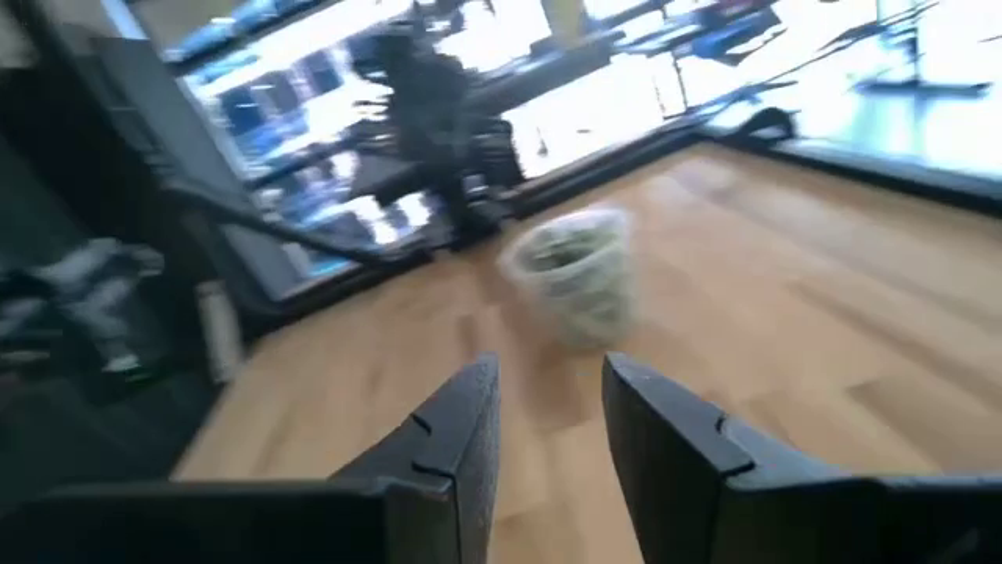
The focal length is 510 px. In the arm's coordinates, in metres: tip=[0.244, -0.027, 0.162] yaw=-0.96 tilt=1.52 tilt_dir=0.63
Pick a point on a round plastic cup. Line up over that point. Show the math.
Round plastic cup: pixel (583, 295)
Where the gripper would land: below the image
Error right in the image ≈ 0.004 m
Error up in the image ≈ 0.255 m
Image right, in the arm's axes = (cos(yaw), sin(yaw)) = (cos(-0.96), sin(-0.96)) = (0.574, -0.819)
Image up, in the arm's axes = (-sin(yaw), cos(yaw)) = (0.819, 0.574)
Move = error right × image right + error up × image up = 0.004 × (0.574, -0.819) + 0.255 × (0.819, 0.574) = (0.211, 0.143) m
Target = tip + move = (0.244, -0.027) + (0.211, 0.143) = (0.455, 0.116) m
Length of the move = √(0.211² + 0.143²) = 0.255 m
Lined up already (within 0.02 m)? 0.255 ≥ 0.02, so no
